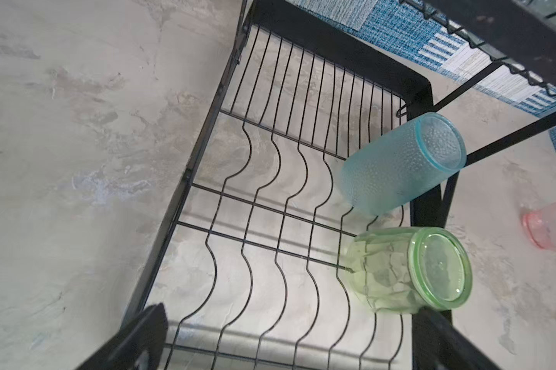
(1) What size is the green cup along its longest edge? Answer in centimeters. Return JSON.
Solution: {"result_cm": 11.4}
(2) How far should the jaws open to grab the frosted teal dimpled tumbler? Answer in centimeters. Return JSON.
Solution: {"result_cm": 6.6}
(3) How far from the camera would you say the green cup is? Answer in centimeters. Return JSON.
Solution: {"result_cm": 21.4}
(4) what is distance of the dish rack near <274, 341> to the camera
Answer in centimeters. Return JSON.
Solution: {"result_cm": 25.1}
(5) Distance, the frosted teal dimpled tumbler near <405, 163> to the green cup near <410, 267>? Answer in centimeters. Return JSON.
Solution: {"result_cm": 8.7}
